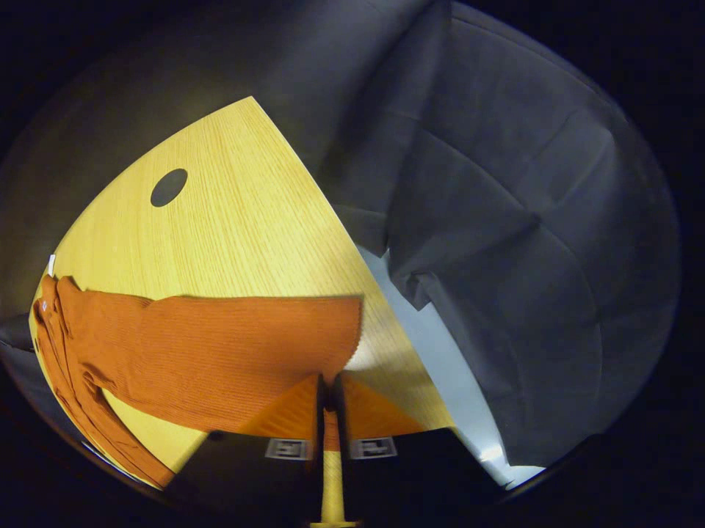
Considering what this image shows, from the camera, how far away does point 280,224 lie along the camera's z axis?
0.175 m

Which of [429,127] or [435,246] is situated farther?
[435,246]

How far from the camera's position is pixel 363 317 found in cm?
15.3

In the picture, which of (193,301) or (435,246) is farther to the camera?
(435,246)

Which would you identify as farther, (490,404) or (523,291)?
(490,404)

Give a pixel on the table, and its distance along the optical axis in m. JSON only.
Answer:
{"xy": [226, 235], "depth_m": 0.173}

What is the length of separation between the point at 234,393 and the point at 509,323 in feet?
2.508

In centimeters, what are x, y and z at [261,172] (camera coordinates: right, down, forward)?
(-8.3, -9.7, 19.2)

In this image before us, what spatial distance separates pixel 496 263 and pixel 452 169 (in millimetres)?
291

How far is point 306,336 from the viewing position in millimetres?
147

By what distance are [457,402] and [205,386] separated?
1.113 metres

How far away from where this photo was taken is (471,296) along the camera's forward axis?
70.2cm

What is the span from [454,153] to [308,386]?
50.4cm

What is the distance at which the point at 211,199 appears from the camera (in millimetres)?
185

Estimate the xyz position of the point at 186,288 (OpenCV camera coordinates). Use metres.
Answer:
(-0.137, 0.023, 0.160)

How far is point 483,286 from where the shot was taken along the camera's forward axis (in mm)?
622

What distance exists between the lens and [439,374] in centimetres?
88.8

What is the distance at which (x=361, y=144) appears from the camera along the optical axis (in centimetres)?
44.8
